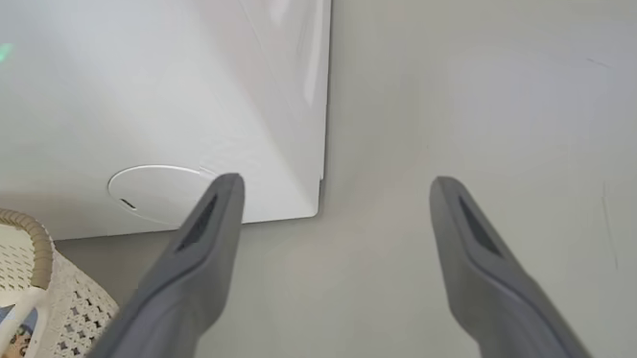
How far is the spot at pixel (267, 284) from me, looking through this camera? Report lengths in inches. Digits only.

15.8

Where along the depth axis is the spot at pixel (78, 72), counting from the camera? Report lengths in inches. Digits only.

10.1

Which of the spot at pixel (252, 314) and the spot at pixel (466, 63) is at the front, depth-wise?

spot at pixel (252, 314)

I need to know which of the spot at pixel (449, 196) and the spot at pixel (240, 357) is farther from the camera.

spot at pixel (240, 357)

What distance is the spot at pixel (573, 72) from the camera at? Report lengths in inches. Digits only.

16.5

